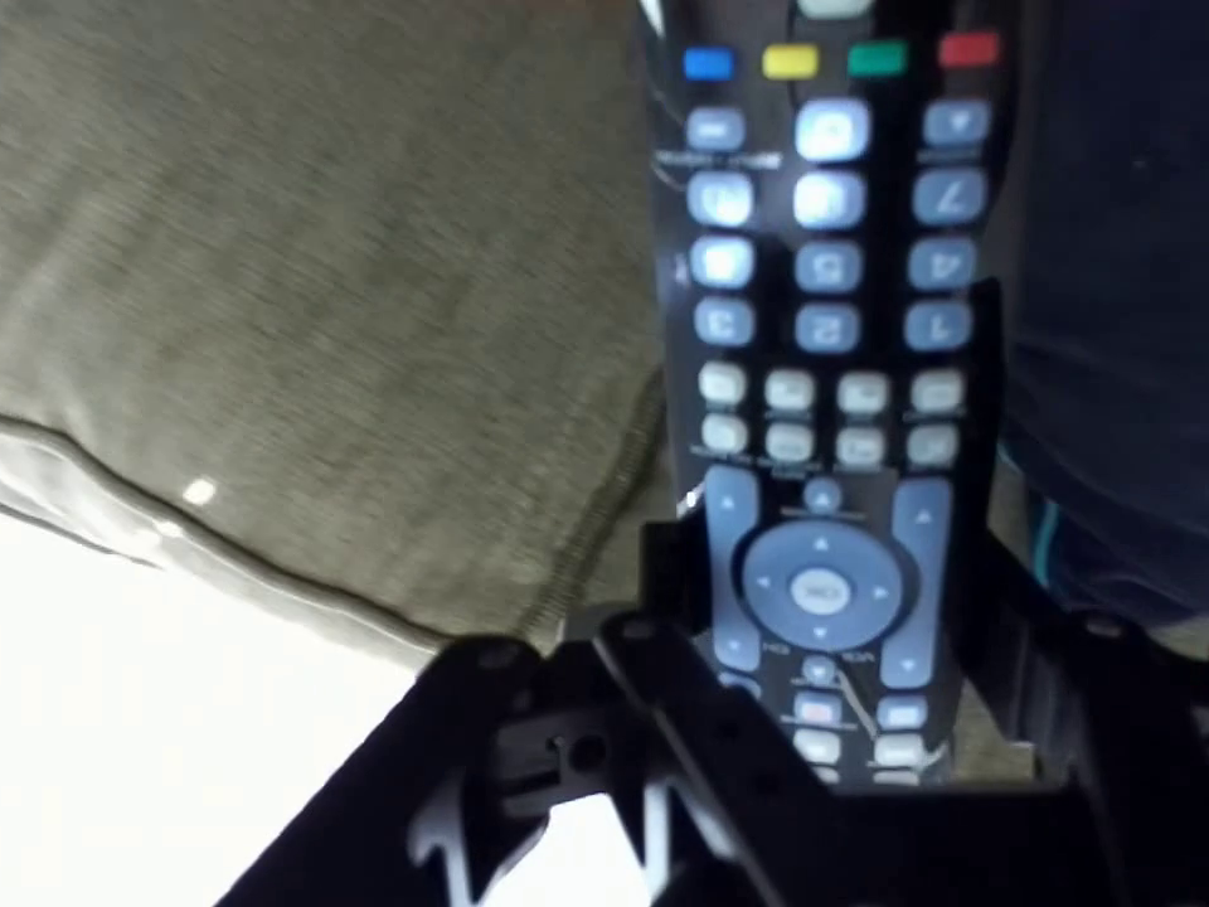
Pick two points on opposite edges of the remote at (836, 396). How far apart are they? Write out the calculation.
Physical size ≈ 4.6 cm
Edges: (669, 396), (999, 396)
Size in pixels = 999 − 669 = 330 px
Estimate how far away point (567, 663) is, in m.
0.12
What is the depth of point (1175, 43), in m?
0.24
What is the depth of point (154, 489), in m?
0.36
